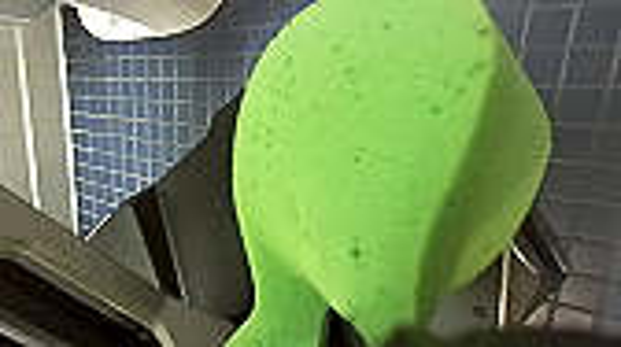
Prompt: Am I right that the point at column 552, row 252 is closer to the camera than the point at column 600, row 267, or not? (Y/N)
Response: Y.

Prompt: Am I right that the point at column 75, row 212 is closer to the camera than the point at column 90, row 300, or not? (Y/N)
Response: N.

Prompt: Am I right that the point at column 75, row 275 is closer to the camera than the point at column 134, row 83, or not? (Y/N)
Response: Y.

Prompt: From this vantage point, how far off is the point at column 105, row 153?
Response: Approximately 958 mm.

